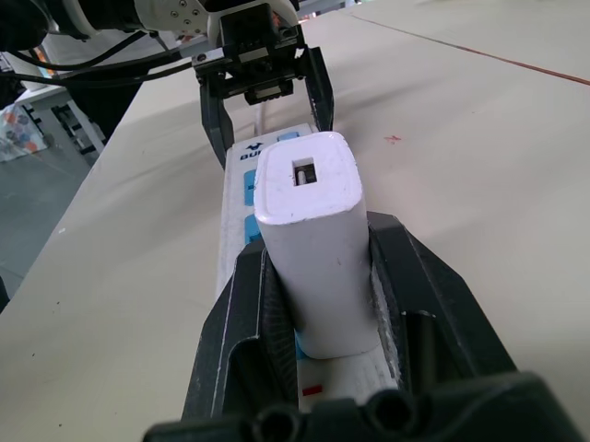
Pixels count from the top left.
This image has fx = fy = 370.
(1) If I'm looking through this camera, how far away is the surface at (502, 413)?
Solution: 0.044 metres.
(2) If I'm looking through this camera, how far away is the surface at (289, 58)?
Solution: 0.235 metres.
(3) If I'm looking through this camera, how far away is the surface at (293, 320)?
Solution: 0.086 metres.
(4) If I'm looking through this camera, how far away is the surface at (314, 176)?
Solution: 0.086 metres.
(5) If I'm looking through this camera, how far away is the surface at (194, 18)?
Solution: 0.278 metres.
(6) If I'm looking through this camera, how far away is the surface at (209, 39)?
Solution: 0.237 metres.
